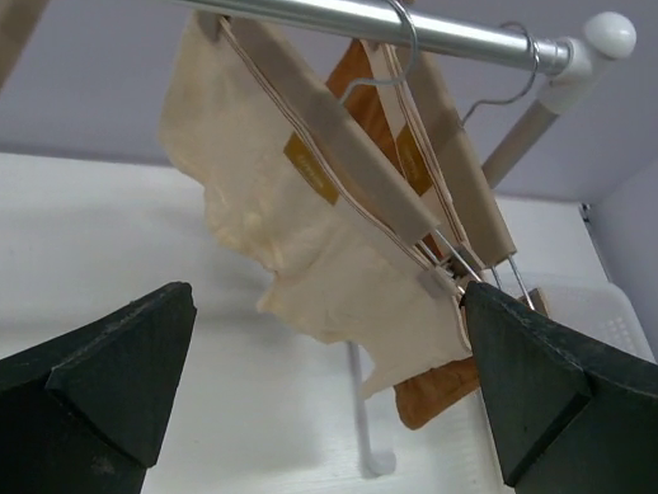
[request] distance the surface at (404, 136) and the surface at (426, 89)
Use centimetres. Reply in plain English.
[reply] A string stretched from the surface at (404, 136) to the surface at (426, 89) would measure 3.8 cm.
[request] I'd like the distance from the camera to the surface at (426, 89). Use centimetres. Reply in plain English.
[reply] The image puts the surface at (426, 89) at a depth of 33.8 cm.
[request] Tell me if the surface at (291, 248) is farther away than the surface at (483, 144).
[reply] No.
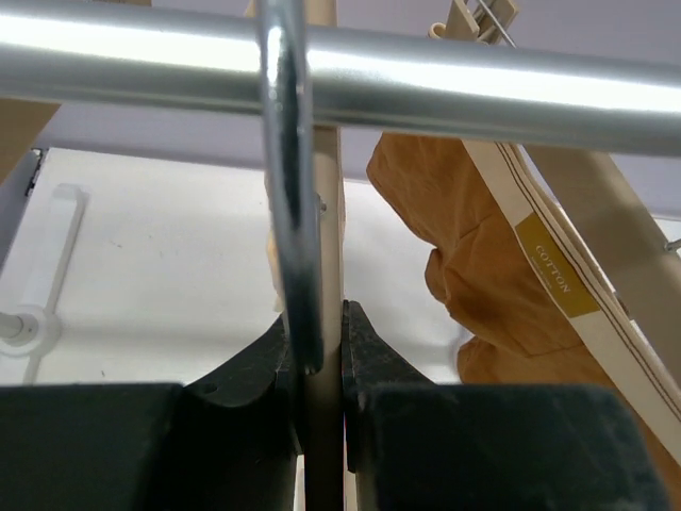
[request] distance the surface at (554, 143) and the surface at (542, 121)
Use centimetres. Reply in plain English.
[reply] A string stretched from the surface at (554, 143) to the surface at (542, 121) would measure 0.7 cm.
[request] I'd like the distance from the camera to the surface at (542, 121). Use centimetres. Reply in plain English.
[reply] The image puts the surface at (542, 121) at a depth of 7.2 cm.
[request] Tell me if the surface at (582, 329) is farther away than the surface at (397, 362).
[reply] Yes.
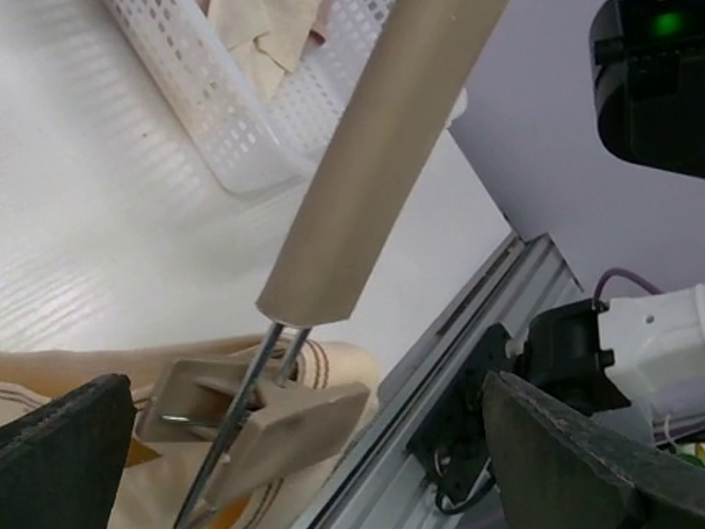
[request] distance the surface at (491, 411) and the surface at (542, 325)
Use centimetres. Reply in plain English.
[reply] A string stretched from the surface at (491, 411) to the surface at (542, 325) would measure 39.5 cm.
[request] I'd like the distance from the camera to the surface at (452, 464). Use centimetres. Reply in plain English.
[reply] The image puts the surface at (452, 464) at a depth of 52.7 cm.
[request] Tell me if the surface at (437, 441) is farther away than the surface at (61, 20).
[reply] Yes.
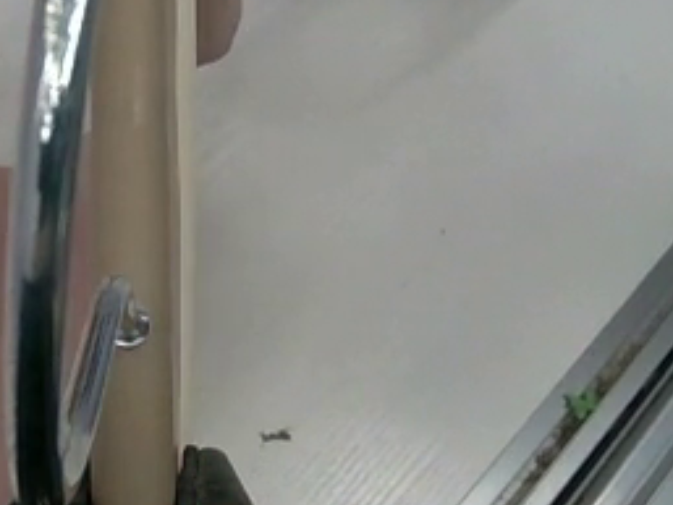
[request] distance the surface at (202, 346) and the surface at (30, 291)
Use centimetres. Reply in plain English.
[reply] A string stretched from the surface at (202, 346) to the surface at (30, 291) would measure 30.9 cm.
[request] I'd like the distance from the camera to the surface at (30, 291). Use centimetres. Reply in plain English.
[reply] The image puts the surface at (30, 291) at a depth of 8.2 cm.
